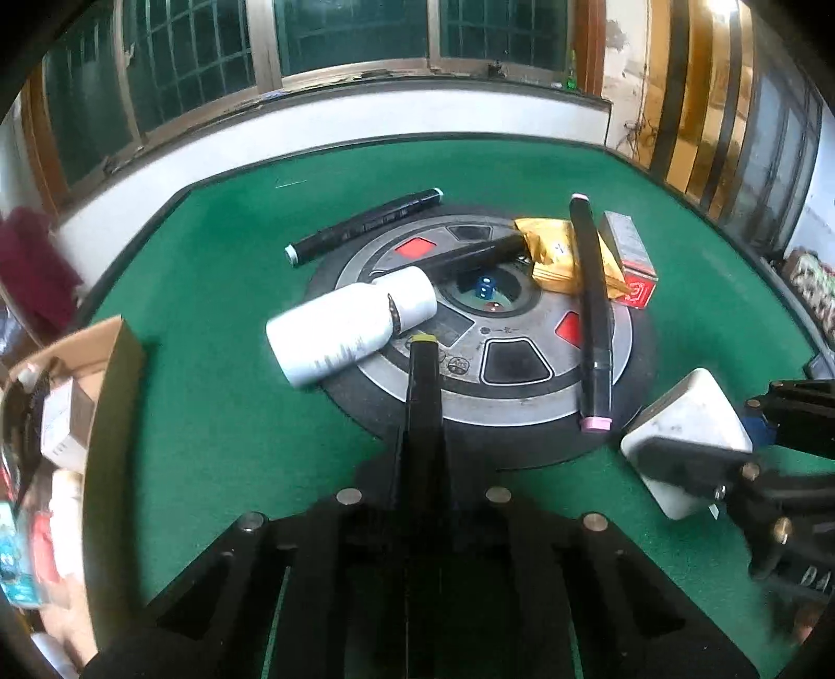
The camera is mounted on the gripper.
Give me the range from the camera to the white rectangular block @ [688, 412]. 0.091 meters
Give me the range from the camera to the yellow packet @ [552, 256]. 0.185 meters
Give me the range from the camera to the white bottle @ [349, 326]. 0.142 meters
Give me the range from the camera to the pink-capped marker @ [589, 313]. 0.150 meters
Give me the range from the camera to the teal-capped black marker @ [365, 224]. 0.244 meters
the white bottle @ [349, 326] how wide 0.036 meters
